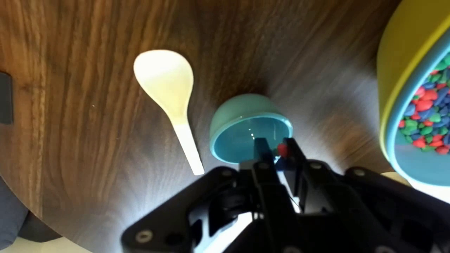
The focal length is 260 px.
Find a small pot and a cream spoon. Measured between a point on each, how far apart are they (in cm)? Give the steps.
Small pot: at (242, 105), depth ~ 17.3 cm
Cream spoon: at (165, 82), depth ~ 17.7 cm
Gap in the image plane ~ 5.5 cm
Depth gap = 17.7 - 17.3 = 0.4 cm
Straight-line distance = sqrt(gap in the image plane**2 + depth gap**2) = sqrt(5.5**2 + 0.4**2) = 5.5 cm
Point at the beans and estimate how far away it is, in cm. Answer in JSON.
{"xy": [427, 117], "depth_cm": 17.0}
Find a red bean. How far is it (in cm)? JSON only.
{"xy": [282, 149], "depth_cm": 16.5}
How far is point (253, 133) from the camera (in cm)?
20.8
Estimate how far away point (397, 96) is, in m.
0.125
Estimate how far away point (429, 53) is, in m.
0.108
